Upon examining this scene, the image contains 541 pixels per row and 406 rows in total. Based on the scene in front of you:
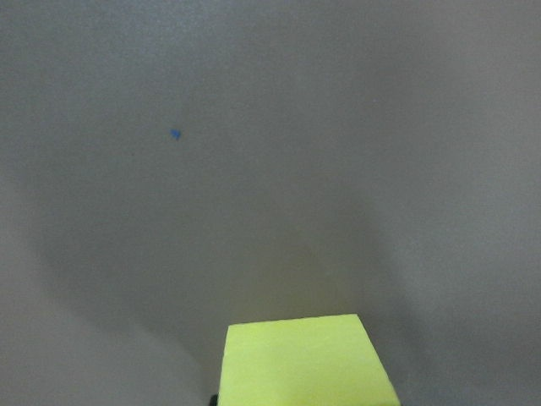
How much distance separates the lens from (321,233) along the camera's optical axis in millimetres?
181

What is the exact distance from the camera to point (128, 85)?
0.553ft

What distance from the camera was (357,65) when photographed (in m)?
0.17

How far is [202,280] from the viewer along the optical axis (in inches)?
7.19

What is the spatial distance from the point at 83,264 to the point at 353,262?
0.13 meters

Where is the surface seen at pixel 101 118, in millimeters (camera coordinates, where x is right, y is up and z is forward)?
(-74, 36, 171)

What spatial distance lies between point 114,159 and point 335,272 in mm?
113

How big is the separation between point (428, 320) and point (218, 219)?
11.2 cm

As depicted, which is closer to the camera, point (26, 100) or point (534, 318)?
point (26, 100)

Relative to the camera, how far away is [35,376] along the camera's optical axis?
0.617ft

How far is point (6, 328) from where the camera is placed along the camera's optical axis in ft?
0.60

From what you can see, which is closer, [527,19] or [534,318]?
[527,19]

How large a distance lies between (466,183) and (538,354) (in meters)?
0.10

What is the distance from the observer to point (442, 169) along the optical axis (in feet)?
0.58

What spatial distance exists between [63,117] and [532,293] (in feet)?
0.76

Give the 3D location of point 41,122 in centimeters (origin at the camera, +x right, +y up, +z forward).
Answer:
(-10.0, 3.5, 17.0)

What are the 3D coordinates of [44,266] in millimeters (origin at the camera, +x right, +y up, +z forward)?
(-105, -30, 180)

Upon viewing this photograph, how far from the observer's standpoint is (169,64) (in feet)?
0.55

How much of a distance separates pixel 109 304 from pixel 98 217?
1.65 inches

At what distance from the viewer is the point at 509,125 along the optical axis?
0.576 feet
